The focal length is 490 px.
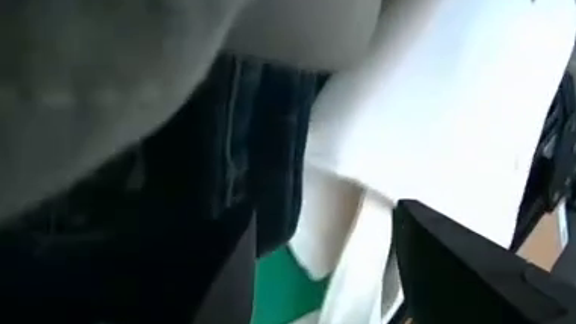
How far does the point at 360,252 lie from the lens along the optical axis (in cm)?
23.6

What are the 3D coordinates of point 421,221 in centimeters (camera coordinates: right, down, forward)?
(2.4, 1.1, 9.0)

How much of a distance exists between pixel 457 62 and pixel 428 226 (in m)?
0.191

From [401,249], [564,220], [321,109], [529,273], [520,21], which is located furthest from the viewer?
[564,220]

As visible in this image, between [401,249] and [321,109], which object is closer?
[401,249]

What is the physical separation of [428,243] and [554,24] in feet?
0.968

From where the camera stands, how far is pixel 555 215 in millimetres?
435

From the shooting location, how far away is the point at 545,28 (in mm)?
310

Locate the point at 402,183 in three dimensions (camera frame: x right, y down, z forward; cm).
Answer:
(5.7, 1.1, 24.3)

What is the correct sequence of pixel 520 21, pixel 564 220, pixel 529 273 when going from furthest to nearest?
pixel 564 220 > pixel 520 21 > pixel 529 273

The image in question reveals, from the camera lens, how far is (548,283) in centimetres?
6.8

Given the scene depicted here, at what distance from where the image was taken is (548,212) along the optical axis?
422 mm

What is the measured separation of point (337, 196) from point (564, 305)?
16.4cm

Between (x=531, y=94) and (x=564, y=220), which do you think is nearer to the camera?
(x=531, y=94)

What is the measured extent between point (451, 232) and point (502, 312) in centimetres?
2.3

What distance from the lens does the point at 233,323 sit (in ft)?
0.219

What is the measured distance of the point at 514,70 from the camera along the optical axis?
299mm

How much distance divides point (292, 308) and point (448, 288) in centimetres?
17.2

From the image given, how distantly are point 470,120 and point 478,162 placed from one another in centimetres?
2.9

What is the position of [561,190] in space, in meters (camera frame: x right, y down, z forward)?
(0.243, 0.025, 0.435)

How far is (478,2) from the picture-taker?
0.836 feet

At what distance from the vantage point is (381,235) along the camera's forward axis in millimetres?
240

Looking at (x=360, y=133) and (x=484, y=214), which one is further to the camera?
(x=484, y=214)
